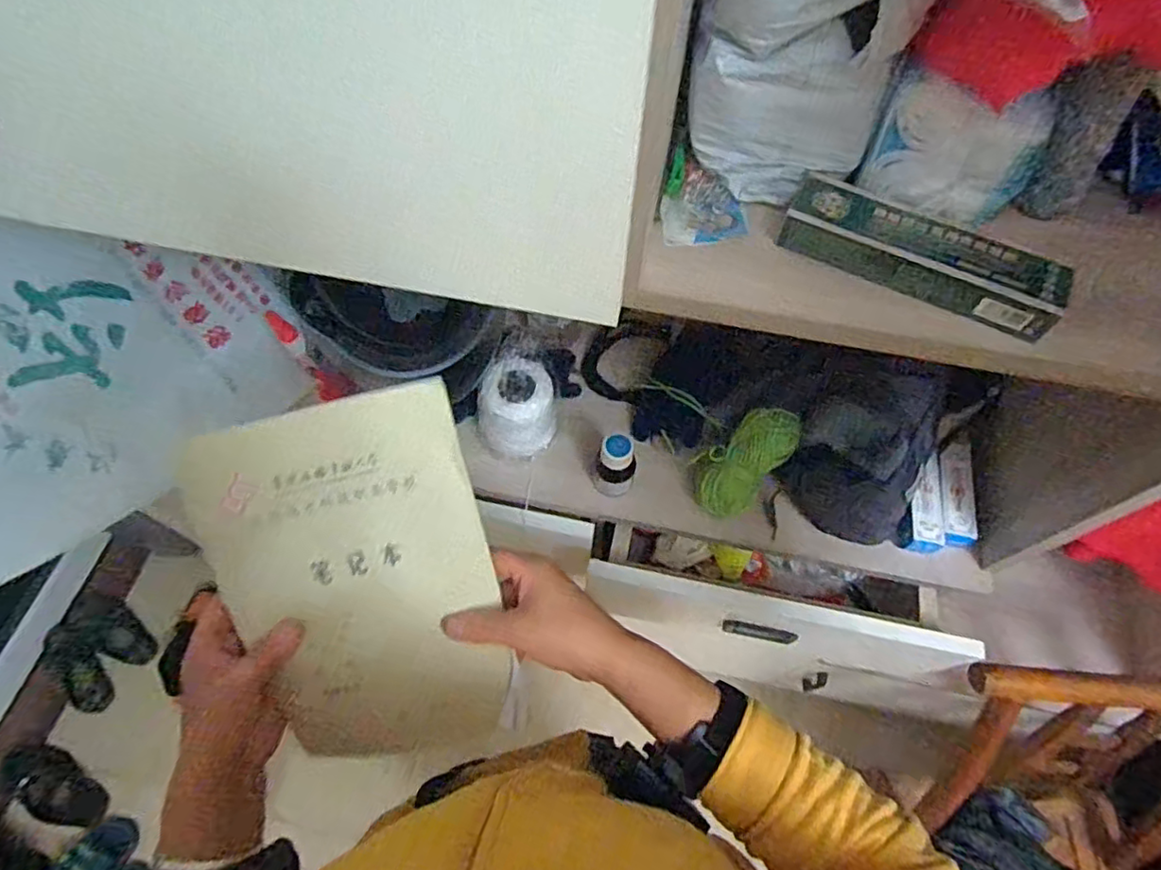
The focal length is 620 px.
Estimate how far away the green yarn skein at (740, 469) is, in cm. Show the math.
Opposite edges: (786, 410), (705, 511)
Real span ≈ 13.0 cm
Span in pixels = √((786 - 705)² + (511 - 410)²) = 129 px
Distance from the camera = focal length × real span / span in pixels = 620 × 13.0 / 129 = 62.5 cm
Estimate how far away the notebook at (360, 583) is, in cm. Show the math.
Opposite edges: (303, 408), (397, 754)
Real span ≈ 24.6 cm
Span in pixels = √((397 - 303)² + (754 - 408)²) = 359 px
Distance from the camera = focal length × real span / span in pixels = 620 × 24.6 / 359 = 42.5 cm
